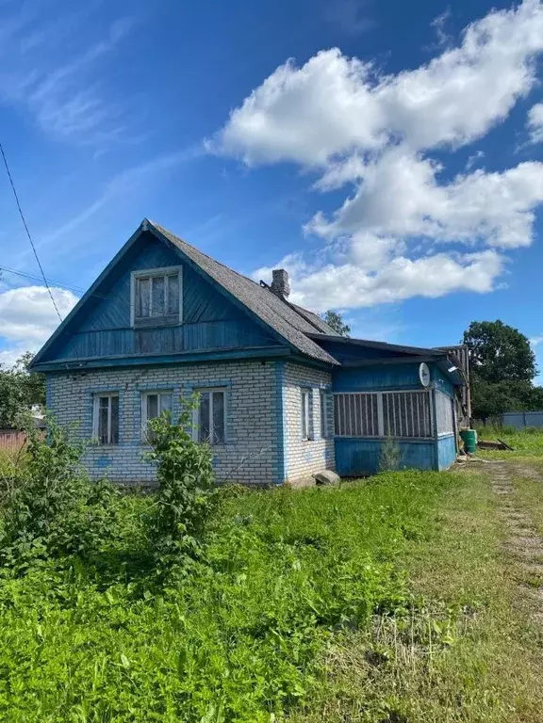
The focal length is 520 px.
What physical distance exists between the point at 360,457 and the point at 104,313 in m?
7.34

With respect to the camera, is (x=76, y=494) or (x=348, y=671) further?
(x=76, y=494)

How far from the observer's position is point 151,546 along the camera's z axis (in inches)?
189

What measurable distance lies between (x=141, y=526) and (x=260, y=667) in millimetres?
2559

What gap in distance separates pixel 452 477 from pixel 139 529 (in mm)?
7762

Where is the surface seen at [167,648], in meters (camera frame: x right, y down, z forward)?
(-0.65, 1.80, 3.28)

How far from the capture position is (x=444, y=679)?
297 cm

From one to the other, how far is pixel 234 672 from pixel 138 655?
626 millimetres

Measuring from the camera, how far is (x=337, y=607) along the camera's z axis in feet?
12.4

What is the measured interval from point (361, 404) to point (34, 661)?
1105 centimetres

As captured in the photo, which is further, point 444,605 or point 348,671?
point 444,605

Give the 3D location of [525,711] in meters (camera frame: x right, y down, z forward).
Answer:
(1.29, 1.78, 2.67)

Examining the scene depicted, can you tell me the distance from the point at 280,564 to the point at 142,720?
248cm

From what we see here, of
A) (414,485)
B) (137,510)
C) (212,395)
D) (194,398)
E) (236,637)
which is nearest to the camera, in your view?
(236,637)

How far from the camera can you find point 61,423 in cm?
1283

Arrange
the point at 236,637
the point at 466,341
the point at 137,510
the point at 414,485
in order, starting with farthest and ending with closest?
the point at 466,341 → the point at 414,485 → the point at 137,510 → the point at 236,637

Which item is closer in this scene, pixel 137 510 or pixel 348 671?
pixel 348 671

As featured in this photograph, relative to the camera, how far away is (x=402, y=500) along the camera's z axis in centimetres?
791

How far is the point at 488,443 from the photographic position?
24.3 m

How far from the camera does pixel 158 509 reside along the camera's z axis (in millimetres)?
4820

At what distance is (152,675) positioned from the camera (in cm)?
289

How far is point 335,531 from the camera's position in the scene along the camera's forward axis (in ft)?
19.5

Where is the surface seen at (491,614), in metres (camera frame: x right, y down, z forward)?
(1.60, 1.84, 3.81)
